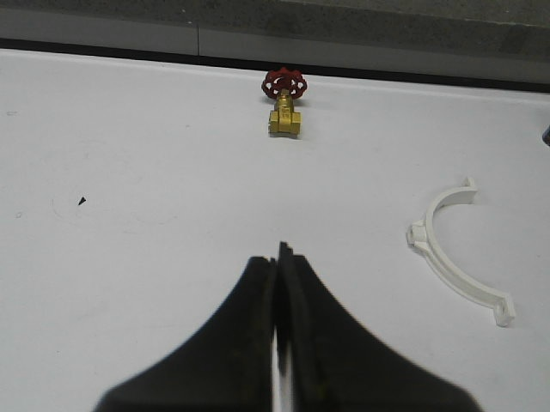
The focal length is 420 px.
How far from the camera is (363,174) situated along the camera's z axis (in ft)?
1.454

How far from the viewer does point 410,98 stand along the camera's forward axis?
0.539 meters

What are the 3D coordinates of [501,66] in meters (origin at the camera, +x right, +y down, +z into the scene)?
(0.291, -0.155, 0.548)

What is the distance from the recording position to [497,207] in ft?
1.419

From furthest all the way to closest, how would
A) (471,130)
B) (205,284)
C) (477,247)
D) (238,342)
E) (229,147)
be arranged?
(471,130), (229,147), (477,247), (205,284), (238,342)

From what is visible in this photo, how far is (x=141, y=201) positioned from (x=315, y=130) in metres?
0.209

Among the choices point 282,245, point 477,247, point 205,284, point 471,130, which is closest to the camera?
point 205,284

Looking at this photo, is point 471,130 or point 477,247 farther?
point 471,130

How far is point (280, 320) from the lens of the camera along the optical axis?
0.113 meters

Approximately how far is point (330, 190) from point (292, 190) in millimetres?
39

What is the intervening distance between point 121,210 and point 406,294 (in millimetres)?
259

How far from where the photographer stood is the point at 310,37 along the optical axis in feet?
1.682

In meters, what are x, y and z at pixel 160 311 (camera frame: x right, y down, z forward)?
(-0.088, 0.095, 0.324)

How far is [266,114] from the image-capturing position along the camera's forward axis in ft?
1.608

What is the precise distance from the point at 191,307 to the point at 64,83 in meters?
0.316

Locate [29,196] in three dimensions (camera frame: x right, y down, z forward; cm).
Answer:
(-21.9, 0.8, 37.9)

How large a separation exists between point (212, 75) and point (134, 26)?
0.105 meters

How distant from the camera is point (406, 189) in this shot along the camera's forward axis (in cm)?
43.6

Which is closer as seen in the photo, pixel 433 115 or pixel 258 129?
pixel 258 129

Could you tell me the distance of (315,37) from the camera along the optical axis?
0.513 m

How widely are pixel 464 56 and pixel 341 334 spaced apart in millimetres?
542

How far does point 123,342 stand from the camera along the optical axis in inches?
12.05

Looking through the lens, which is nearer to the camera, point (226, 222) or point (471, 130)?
point (226, 222)
